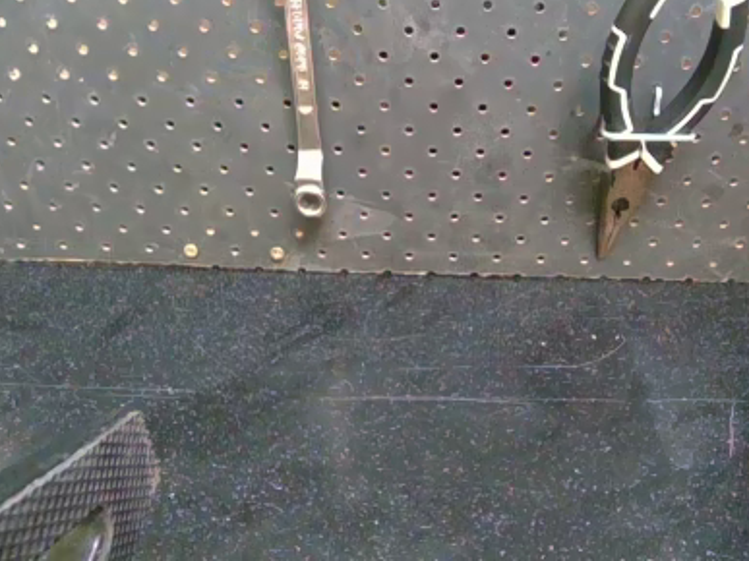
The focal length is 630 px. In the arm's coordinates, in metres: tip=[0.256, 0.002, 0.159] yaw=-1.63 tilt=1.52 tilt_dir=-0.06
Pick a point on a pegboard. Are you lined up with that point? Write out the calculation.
Pegboard: at (62, 115)
Spot straight below the gripper: below the picture
Gap right in the picture ~ -0.218 m
Gap up in the picture ~ 0.238 m
Picture right, in the arm's axes = (cos(yaw), sin(yaw)) = (cos(-1.63), sin(-1.63)) = (-0.059, -0.998)
Picture up, in the arm's axes = (-sin(yaw), cos(yaw)) = (0.998, -0.059)
Move = gap right * picture right + gap up * picture up = -0.218 * (-0.059, -0.998) + 0.238 * (0.998, -0.059) = (0.250, 0.204) m
New position = tip + move = (0.256, 0.002) + (0.250, 0.204) = (0.506, 0.206) m
Distance to move = sqrt(0.250**2 + 0.204**2) = 0.323 m
Lined up (within 0.02 m)? 0.323 >= 0.02, so no
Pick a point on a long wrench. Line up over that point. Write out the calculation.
Long wrench: at (308, 200)
Spot straight below the gripper: below the picture
Gap right in the picture ~ -0.085 m
Gap up in the picture ~ 0.236 m
Picture right, in the arm's axes = (cos(yaw), sin(yaw)) = (cos(-1.63), sin(-1.63)) = (-0.059, -0.998)
Picture up, in the arm's axes = (-sin(yaw), cos(yaw)) = (0.998, -0.059)
Move = gap right * picture right + gap up * picture up = -0.085 * (-0.059, -0.998) + 0.236 * (0.998, -0.059) = (0.241, 0.071) m
New position = tip + move = (0.256, 0.002) + (0.241, 0.071) = (0.497, 0.073) m
Distance to move = sqrt(0.241**2 + 0.071**2) = 0.251 m
Already lined up (within 0.02 m)? 0.251 >= 0.02, so no
